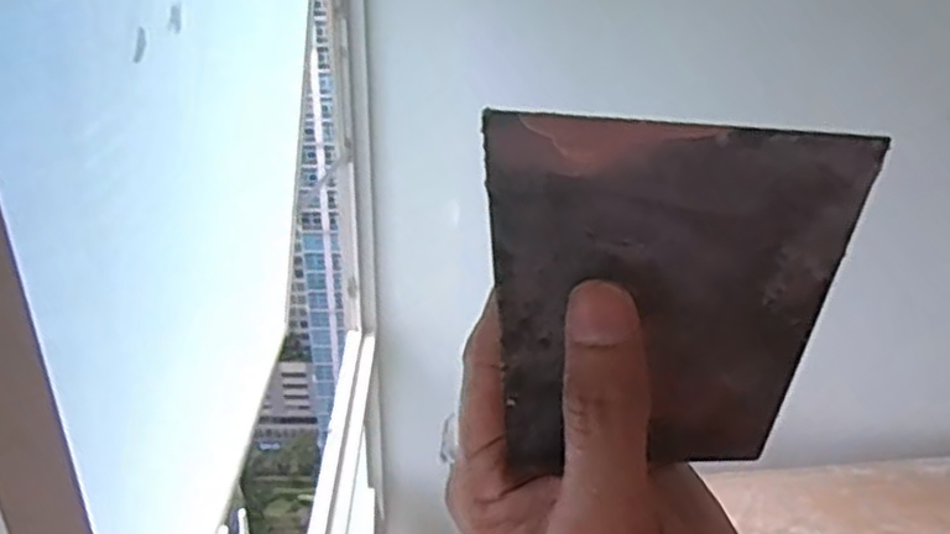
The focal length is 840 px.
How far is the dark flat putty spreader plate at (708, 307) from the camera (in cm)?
23.1
